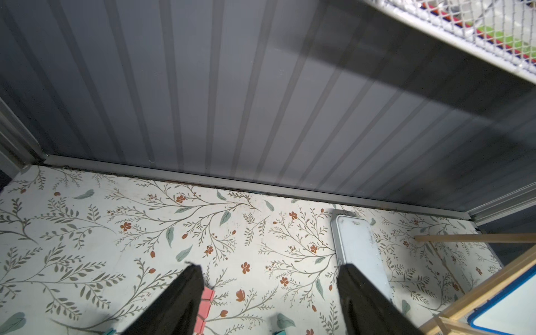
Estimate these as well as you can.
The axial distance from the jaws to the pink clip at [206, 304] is 0.100 m.
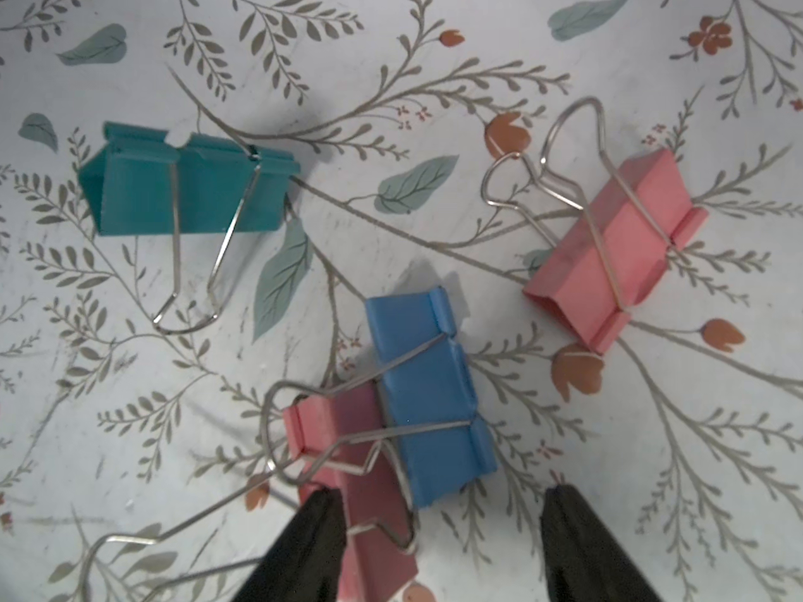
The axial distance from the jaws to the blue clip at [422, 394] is 0.025 m.
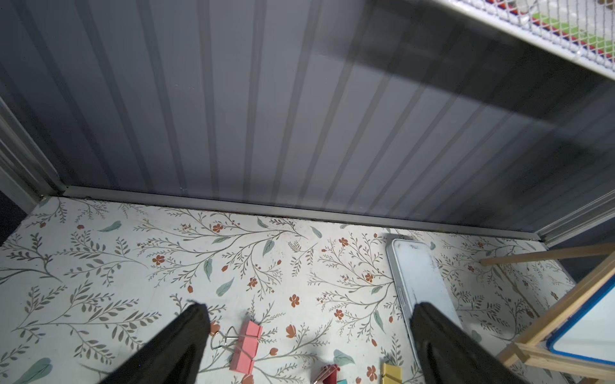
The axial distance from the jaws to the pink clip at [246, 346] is 0.100 m.
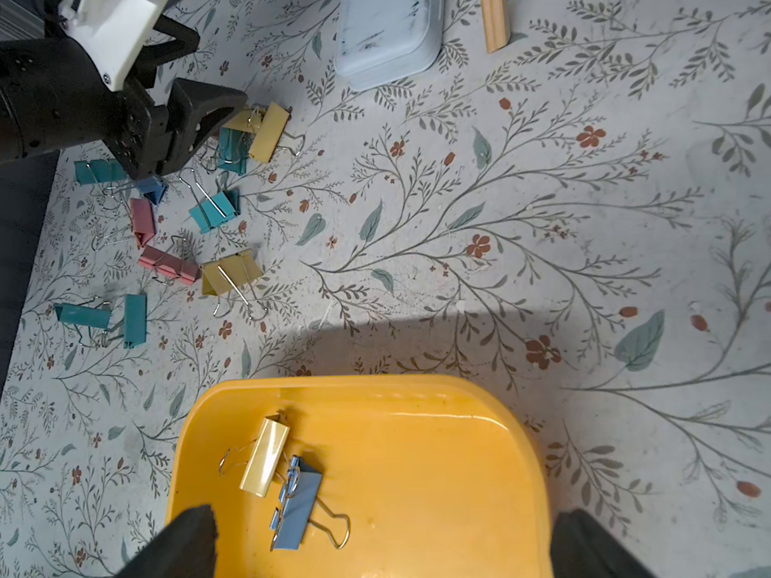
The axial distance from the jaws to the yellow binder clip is 0.162 m.
